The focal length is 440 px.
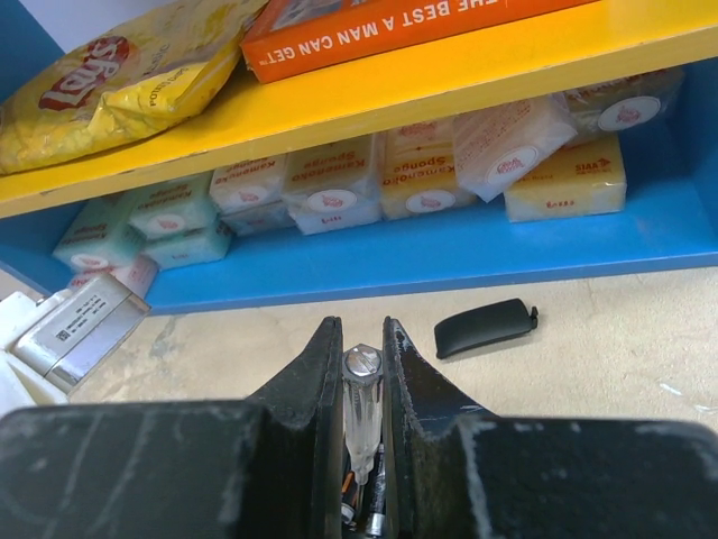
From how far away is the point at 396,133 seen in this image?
0.353 metres

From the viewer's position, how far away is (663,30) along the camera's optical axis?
0.511ft

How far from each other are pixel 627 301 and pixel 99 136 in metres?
0.315

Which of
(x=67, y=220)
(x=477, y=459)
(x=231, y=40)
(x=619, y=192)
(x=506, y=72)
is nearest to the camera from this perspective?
(x=477, y=459)

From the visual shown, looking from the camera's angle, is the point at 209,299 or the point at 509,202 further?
the point at 209,299

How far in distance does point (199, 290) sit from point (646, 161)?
1.128ft

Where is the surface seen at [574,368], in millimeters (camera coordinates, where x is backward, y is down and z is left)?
(-237, 50, -112)

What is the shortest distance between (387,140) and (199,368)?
22.8 cm

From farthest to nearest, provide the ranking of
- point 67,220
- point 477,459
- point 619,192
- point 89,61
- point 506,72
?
point 67,220
point 89,61
point 619,192
point 506,72
point 477,459

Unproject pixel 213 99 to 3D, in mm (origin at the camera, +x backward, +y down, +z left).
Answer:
(-257, -104, 90)

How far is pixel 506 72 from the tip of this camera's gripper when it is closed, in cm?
11.6

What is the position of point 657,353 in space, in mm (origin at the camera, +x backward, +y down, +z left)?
(-227, 40, -151)

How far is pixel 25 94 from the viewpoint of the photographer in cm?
31.0

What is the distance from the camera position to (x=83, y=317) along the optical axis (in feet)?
0.494

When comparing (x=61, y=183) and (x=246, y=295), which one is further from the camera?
(x=246, y=295)

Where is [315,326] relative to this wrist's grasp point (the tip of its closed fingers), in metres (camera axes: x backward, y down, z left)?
(-0.167, 0.018, 0.036)

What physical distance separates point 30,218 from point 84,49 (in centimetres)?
14.3

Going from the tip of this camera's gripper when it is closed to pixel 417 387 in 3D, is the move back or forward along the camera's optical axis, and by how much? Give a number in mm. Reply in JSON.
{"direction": "back", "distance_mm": 61}

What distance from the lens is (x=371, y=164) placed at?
296mm

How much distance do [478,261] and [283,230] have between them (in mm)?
169

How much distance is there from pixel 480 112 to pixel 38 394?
26.7cm

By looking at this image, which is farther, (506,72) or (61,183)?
(61,183)

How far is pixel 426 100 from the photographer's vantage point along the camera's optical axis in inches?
7.27

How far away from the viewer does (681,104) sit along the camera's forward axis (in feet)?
0.874

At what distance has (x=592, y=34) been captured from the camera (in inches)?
6.67

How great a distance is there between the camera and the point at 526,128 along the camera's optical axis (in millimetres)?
239

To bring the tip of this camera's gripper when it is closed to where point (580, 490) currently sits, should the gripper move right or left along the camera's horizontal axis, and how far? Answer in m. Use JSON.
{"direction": "right", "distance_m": 0.016}
